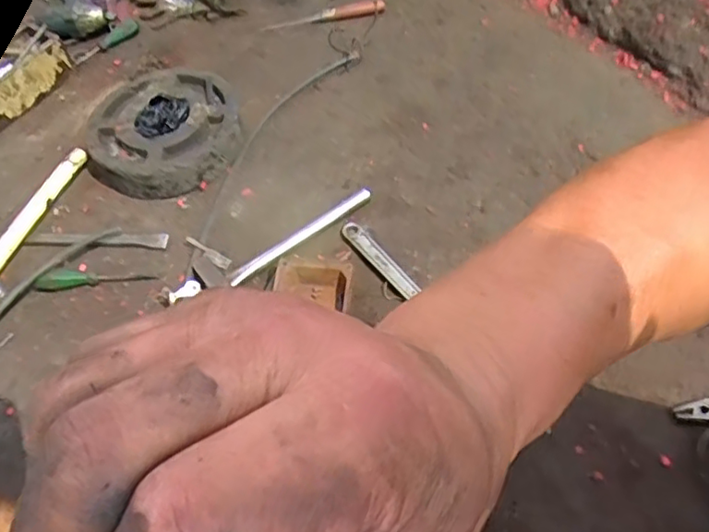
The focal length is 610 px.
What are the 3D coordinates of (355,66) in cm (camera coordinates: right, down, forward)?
(0.3, -37.6, 114.8)

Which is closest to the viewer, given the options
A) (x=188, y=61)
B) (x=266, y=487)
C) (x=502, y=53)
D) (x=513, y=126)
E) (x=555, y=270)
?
(x=266, y=487)

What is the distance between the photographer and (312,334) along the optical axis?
127 mm

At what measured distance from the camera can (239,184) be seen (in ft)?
3.252

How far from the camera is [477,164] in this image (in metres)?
0.955

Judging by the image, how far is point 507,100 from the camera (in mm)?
1064

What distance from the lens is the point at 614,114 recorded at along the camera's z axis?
3.249 feet

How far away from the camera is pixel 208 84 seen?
1.074 m

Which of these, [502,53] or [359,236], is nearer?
[359,236]

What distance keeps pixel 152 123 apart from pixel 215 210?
18.1 centimetres

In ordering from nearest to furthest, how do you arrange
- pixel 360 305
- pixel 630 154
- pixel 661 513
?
pixel 630 154
pixel 661 513
pixel 360 305

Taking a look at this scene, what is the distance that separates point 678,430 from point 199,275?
62.7 centimetres

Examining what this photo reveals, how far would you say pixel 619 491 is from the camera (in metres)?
0.646

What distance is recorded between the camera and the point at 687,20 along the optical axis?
1070 millimetres

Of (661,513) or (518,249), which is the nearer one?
(518,249)

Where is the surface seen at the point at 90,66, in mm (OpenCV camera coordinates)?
(-542, -411, 1256)

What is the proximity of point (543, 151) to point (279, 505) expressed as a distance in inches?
38.15

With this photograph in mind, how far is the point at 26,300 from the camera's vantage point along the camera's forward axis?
903 mm

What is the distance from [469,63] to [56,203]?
30.32 inches

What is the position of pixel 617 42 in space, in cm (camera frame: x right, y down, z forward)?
(47.3, -40.3, 109.8)

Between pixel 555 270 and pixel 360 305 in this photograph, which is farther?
pixel 360 305

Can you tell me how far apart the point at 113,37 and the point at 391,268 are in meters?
0.872

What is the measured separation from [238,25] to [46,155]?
0.480 metres
